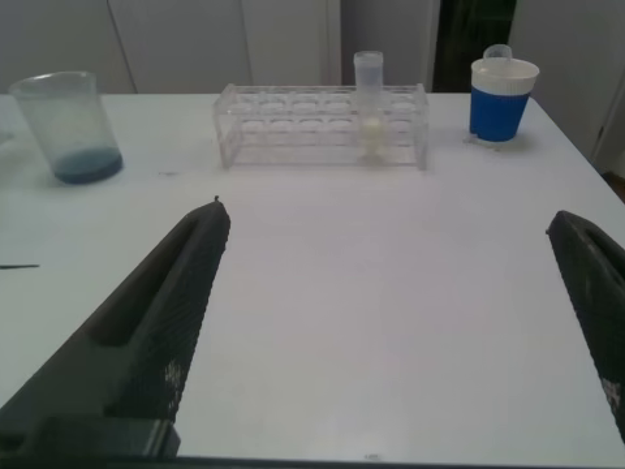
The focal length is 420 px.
Operator: For a 11 cm opening, is the cup @ (505, 76) narrow enough? Answer in JSON.
Robot: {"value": true}
